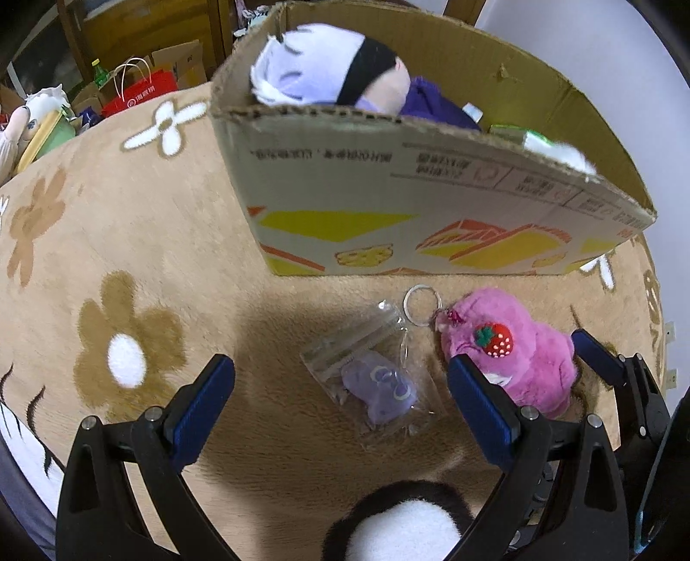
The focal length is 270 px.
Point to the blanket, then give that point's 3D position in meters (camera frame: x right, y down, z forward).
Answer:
[130, 241], at (-0.154, -0.030, 0.147)

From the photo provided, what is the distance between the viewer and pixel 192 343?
0.133 metres

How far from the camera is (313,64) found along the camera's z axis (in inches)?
2.81

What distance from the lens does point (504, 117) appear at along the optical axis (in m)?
0.174

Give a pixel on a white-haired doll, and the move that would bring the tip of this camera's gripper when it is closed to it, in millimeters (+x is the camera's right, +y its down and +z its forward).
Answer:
[328,72], offset (-4, -109, -58)

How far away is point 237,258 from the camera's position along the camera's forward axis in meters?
0.151

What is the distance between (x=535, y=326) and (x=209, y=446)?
19.6cm

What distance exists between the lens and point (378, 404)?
0.130 meters

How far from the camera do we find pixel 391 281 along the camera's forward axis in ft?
0.514

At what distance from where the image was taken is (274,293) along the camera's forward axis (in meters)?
0.147

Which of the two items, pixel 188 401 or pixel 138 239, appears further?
pixel 138 239

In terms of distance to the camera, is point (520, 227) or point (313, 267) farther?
point (313, 267)

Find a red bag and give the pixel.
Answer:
(142, 94)

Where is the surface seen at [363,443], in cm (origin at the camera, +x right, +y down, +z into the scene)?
(1.2, 8.9, 12.7)

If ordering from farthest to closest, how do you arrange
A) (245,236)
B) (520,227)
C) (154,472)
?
1. (245,236)
2. (520,227)
3. (154,472)

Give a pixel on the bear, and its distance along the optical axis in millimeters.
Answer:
[518,358], 105 millimeters

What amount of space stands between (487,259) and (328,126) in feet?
0.395

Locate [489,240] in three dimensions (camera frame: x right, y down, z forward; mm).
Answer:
(70, -19, 111)

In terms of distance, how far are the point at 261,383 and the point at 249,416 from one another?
20 millimetres

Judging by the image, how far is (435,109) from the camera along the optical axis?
88 mm

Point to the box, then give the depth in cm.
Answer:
[387, 208], 8.7 cm

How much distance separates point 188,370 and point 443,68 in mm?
265

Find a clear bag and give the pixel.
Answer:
[378,385]
